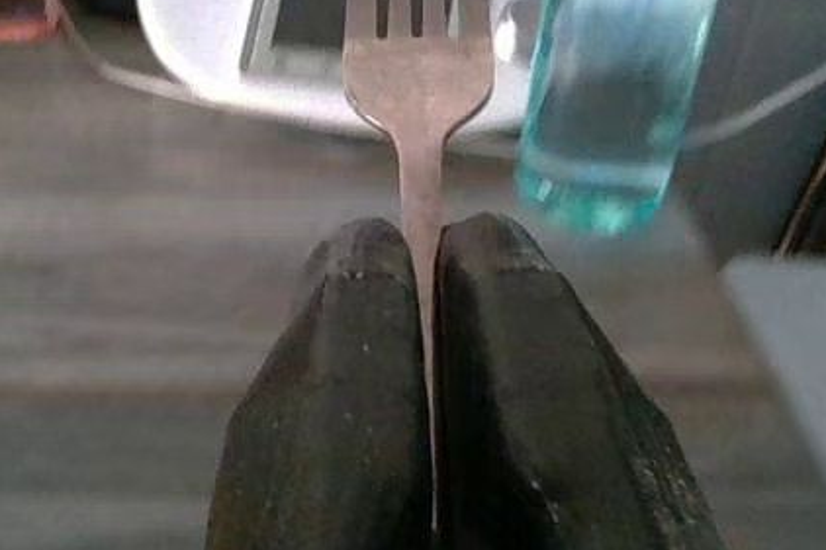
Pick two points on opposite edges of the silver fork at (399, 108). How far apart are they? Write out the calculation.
Real span: about 1.8 cm
Edge pixels: (355, 108), (478, 108)
Span in the image = 478 - 355 = 123 px
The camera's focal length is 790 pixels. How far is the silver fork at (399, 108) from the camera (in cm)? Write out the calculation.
Depth = focal length * real span / span in the image = 790 * 1.8 / 123 = 11.6 cm
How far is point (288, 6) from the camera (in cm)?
40.9
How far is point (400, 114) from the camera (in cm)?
11.6
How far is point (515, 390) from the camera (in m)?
0.063
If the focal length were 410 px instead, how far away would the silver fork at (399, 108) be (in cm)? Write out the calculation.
Depth = focal length * real span / span in the image = 410 * 1.8 / 123 = 6.0 cm
